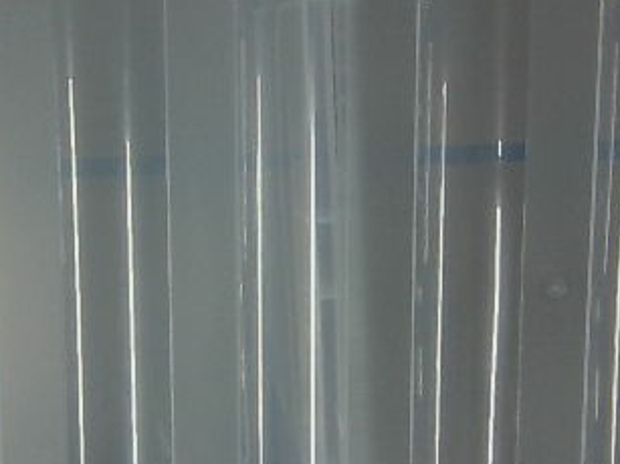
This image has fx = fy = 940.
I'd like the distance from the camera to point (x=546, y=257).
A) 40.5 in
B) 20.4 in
B
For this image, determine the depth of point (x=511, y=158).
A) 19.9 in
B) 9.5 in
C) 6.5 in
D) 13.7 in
A
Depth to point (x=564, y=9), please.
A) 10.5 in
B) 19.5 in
B
